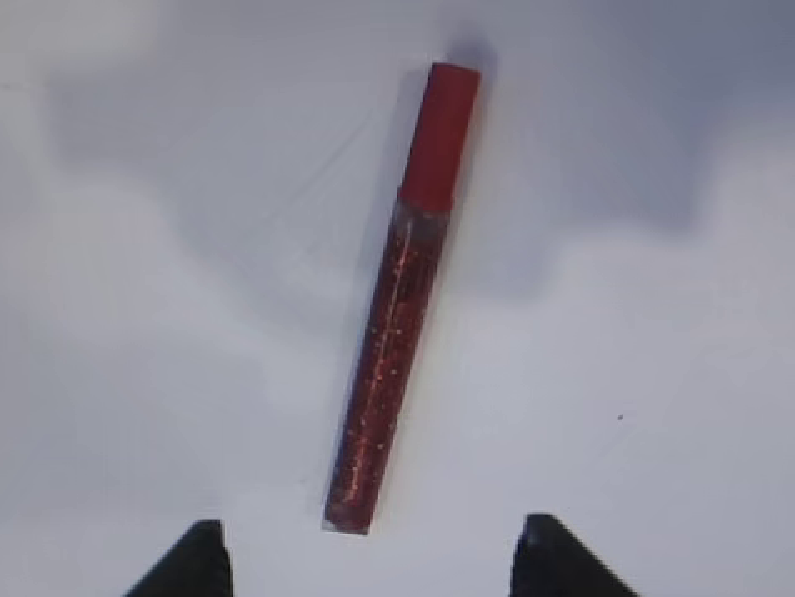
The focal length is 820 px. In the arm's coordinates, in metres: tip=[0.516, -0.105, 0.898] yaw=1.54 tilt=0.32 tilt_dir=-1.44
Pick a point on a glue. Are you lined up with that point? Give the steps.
Glue: pixel (395, 319)
Spot straight below the gripper: (485, 289)
Offset right in the picture: about -0.021 m
Offset up in the picture: about -0.007 m
Picture right, in the arm's axes = (cos(yaw), sin(yaw)) = (cos(1.54), sin(1.54)) = (0.031, 1.000)
Picture up, in the arm's axes = (-sin(yaw), cos(yaw)) = (-1.000, 0.031)
Move = offset right * picture right + offset up * picture up = -0.021 * (0.031, 1.000) + (-0.007) * (-1.000, 0.031) = (0.006, -0.021) m
Target = tip + move = (0.516, -0.105) + (0.006, -0.021) = (0.522, -0.126) m
Distance to move = sqrt(0.006^2 + (-0.021)^2) = 0.022 m
Lined up (within 0.02 m)? 0.022 >= 0.02, so no
